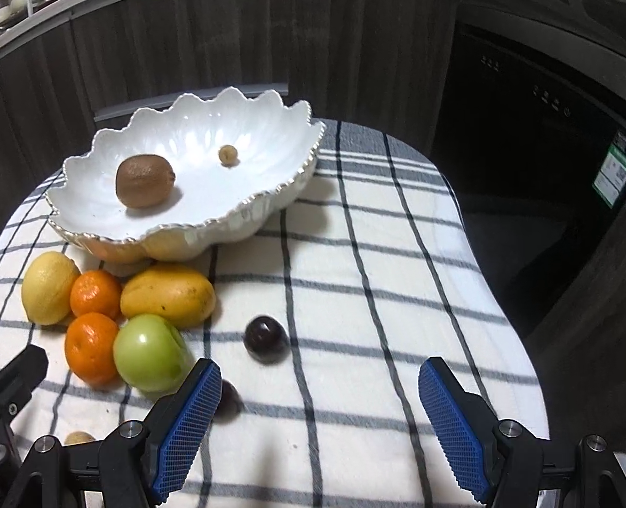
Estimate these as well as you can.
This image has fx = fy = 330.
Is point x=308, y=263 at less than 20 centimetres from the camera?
No.

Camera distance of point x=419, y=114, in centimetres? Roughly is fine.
82 centimetres.

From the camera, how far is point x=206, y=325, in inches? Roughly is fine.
9 inches.

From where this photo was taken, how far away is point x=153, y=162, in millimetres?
290 millimetres.

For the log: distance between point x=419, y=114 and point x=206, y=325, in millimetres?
831 millimetres.

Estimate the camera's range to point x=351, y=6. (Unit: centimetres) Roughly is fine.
61 centimetres.

